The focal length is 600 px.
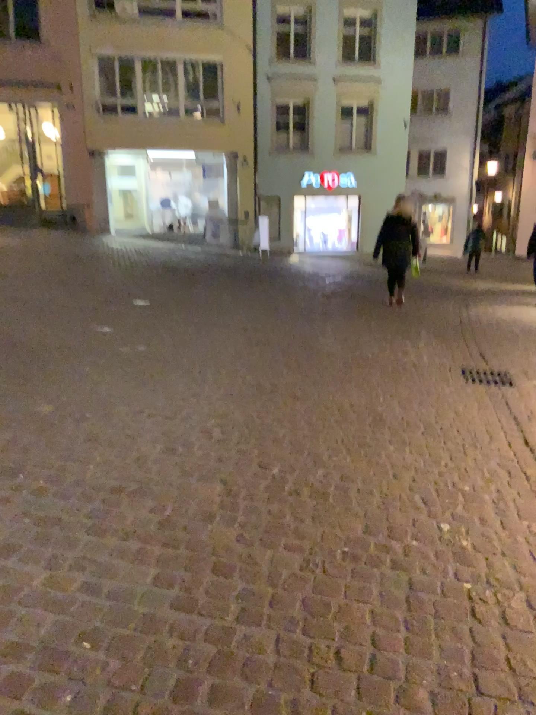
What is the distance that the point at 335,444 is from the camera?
327cm

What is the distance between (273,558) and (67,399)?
2016 mm

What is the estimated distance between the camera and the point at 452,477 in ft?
9.69

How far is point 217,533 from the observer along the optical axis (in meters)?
2.33

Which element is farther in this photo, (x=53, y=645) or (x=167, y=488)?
(x=167, y=488)

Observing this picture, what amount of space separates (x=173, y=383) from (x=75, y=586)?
7.36 ft

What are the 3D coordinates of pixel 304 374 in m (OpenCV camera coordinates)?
(0.29, 0.19, 4.53)

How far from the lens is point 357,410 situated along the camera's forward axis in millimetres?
3805

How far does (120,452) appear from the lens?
2.99m

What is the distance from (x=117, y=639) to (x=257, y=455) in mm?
1403

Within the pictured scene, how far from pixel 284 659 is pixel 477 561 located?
2.98ft

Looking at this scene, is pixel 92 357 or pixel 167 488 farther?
pixel 92 357

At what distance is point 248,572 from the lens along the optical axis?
82.7 inches

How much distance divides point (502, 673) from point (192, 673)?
89cm

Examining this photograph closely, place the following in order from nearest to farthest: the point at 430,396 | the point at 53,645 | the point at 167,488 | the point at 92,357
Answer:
the point at 53,645, the point at 167,488, the point at 430,396, the point at 92,357

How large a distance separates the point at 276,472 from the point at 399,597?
1.01 metres

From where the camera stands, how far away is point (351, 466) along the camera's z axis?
3.01 meters

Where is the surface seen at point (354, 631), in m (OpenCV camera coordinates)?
(0.27, 0.87, 1.84)

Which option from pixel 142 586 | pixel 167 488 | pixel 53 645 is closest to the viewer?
pixel 53 645

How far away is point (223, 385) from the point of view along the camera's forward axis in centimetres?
415

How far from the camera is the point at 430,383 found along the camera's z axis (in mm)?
4457

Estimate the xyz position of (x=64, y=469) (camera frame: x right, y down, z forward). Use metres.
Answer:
(-0.95, 0.56, 2.78)
